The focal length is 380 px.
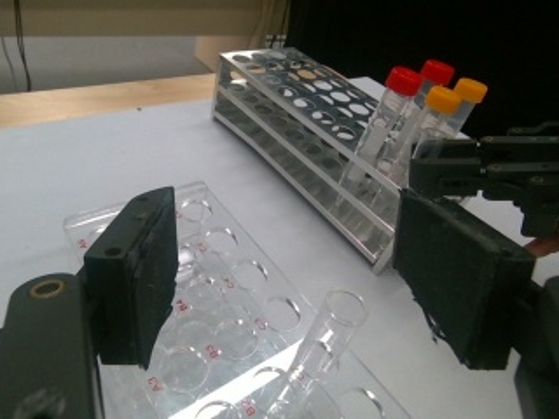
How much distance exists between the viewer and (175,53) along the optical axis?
2298 millimetres

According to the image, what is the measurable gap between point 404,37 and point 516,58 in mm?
345

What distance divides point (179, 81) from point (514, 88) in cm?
90.9

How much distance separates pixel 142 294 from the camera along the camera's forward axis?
0.07 metres

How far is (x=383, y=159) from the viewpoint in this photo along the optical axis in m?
0.28

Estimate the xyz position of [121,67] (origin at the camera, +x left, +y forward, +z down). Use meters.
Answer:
(0.857, 1.983, -0.771)

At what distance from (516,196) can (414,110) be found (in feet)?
0.37

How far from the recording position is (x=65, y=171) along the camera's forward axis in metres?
0.30

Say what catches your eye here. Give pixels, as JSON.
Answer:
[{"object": "clear rack", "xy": [227, 281]}]

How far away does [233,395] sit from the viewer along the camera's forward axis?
0.445 ft

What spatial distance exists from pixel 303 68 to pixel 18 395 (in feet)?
1.27

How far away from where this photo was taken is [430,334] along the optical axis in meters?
0.27

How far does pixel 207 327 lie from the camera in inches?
6.03

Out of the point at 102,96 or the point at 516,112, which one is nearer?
the point at 102,96

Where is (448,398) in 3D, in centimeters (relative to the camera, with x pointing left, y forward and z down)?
(-10.1, 23.5, 11.4)

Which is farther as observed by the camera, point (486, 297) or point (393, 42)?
point (393, 42)

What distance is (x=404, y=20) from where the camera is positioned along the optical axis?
3.998 ft

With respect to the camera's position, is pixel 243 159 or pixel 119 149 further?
pixel 243 159
